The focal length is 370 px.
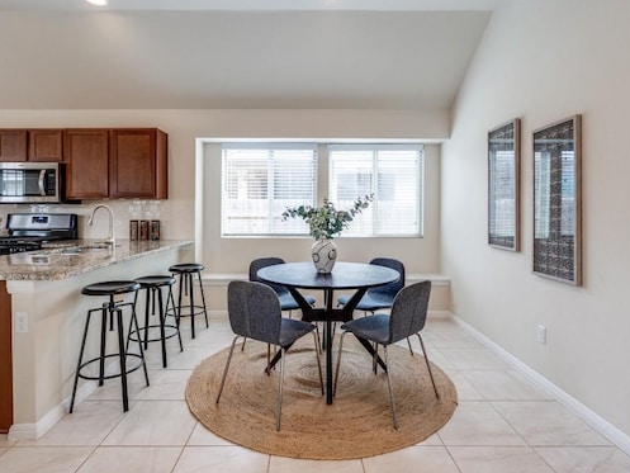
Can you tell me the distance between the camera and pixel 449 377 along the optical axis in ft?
9.46

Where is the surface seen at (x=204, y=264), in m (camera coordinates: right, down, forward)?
(-1.43, 0.36, 4.83)

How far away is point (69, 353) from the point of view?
2.45m

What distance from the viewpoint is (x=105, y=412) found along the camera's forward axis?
7.89 ft

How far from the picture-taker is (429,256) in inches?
190

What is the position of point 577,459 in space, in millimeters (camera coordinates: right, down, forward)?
(1364, 1156, 1912)

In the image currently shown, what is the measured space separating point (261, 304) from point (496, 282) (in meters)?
2.26

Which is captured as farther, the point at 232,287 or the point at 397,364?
the point at 397,364

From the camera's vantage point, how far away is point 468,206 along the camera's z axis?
155 inches

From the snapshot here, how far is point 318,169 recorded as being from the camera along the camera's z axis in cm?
475

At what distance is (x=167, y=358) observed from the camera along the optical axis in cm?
329

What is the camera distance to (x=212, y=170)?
477 cm

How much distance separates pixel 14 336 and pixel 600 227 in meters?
3.45

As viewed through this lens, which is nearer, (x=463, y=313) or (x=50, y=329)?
(x=50, y=329)

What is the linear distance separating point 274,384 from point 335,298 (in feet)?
6.71

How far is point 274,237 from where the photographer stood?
4775 mm

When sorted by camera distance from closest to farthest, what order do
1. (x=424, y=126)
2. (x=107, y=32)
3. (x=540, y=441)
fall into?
1. (x=540, y=441)
2. (x=107, y=32)
3. (x=424, y=126)

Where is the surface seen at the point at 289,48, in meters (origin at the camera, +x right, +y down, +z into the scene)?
(-0.25, -1.91, 3.71)

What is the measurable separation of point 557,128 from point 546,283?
109 centimetres

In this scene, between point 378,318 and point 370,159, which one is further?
point 370,159

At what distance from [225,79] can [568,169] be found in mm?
3399

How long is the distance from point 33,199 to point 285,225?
286cm

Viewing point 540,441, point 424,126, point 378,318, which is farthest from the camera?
point 424,126
